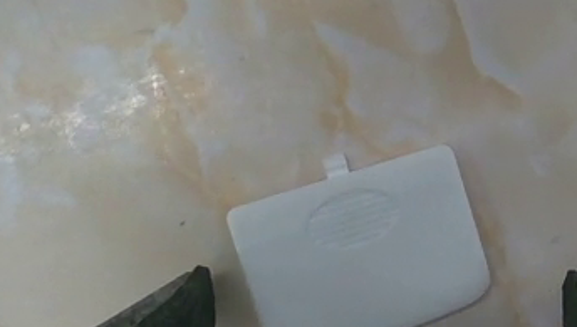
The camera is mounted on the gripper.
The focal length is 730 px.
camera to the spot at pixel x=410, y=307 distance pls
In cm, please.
15.6

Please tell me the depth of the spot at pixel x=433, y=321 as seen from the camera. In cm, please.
15.6

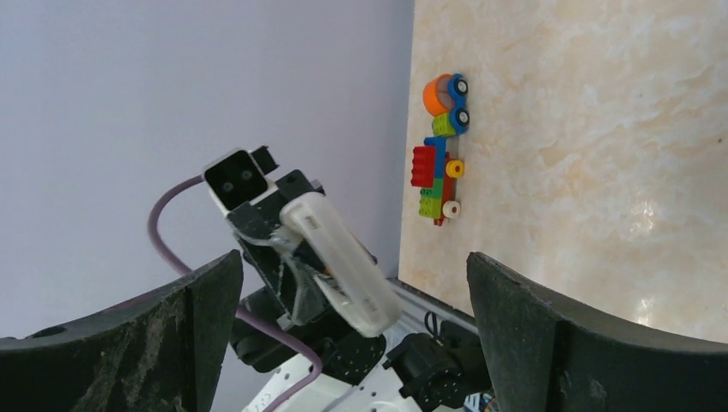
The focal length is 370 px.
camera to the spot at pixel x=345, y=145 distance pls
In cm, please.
73.5

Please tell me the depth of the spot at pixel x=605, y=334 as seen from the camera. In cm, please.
7.1

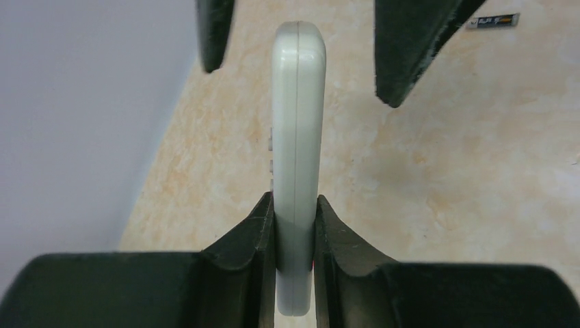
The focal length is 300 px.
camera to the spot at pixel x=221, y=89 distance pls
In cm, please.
52.7

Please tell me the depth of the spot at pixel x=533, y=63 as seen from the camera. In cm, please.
26.3

